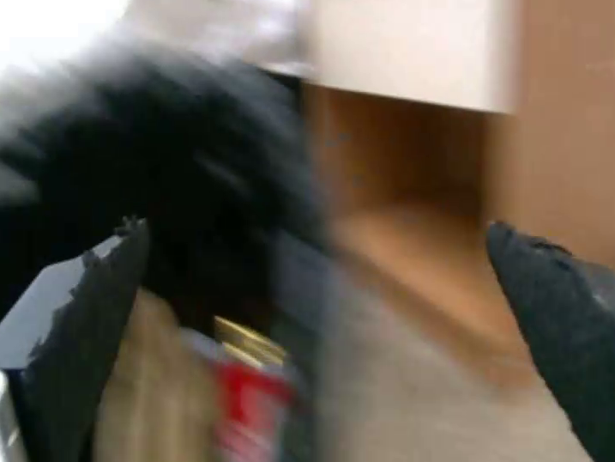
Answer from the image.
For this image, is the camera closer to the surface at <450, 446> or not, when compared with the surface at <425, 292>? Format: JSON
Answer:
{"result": true}
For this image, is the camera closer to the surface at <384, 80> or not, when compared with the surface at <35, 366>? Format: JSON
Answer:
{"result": false}
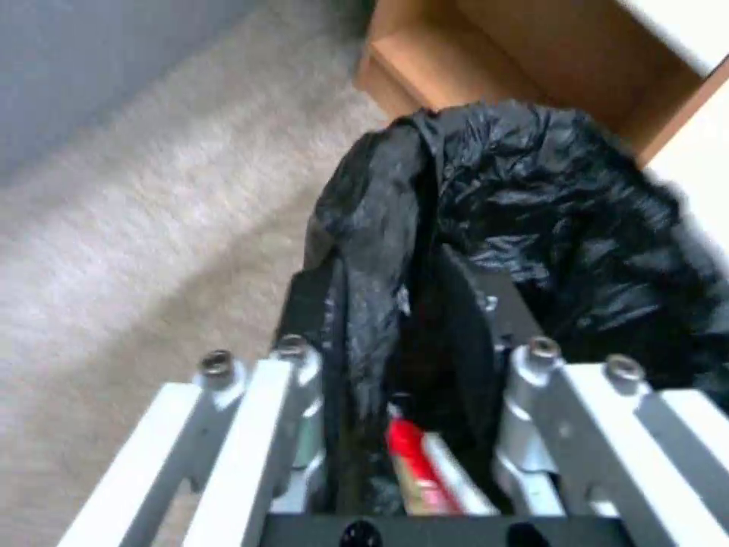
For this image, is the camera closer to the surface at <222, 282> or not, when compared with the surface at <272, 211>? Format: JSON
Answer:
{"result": true}
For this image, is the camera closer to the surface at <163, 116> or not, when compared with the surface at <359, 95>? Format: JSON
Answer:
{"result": true}
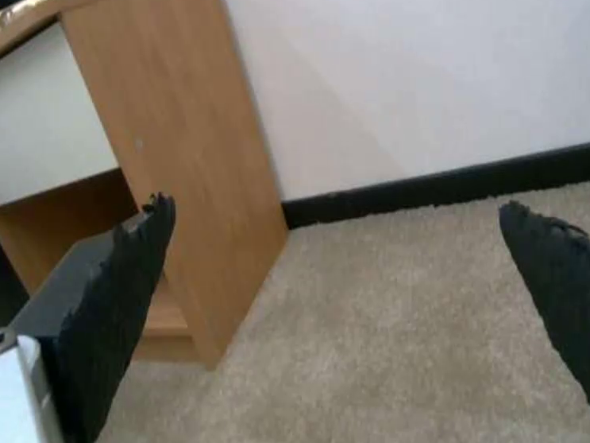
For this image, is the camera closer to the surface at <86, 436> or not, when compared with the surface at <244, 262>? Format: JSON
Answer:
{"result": true}
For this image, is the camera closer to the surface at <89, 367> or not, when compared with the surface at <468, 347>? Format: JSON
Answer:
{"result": true}
